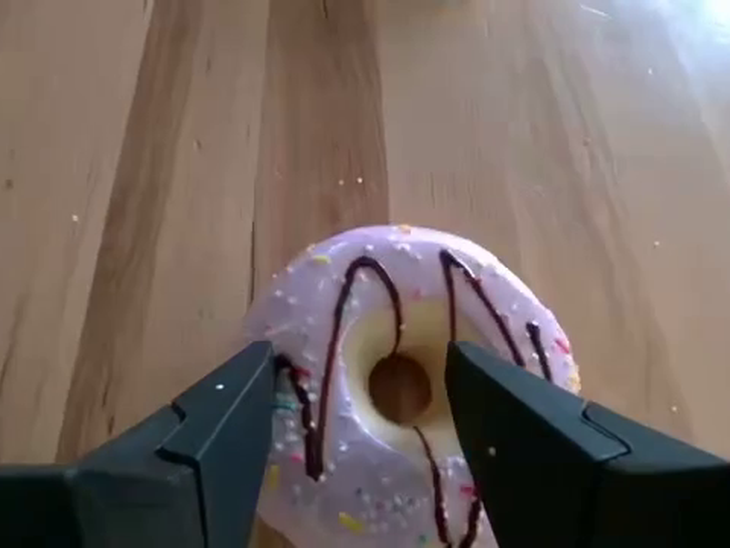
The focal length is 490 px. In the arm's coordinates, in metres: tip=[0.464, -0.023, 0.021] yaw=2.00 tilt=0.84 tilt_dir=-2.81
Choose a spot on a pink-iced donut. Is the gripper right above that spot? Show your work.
Pink-iced donut: at (405, 381)
Where the gripper would land: (371, 359)
Error right in the image ≈ 0.009 m
Error up in the image ≈ -0.003 m
Image right, in the arm's axes = (cos(yaw), sin(yaw)) = (cos(2.00), sin(2.00)) = (-0.416, 0.909)
Image up, in the arm's axes = (-sin(yaw), cos(yaw)) = (-0.909, -0.416)
Move = error right × image right + error up × image up = 0.009 × (-0.416, 0.909) + (-0.003) × (-0.909, -0.416) = (-0.001, 0.009) m
Goal = tip + move = (0.464, -0.023) + (-0.001, 0.009) = (0.463, -0.014) m
Length of the move = √((-0.001)² + 0.009²) = 0.009 m
Lined up (within 0.02 m)? 0.009 < 0.02, so yes
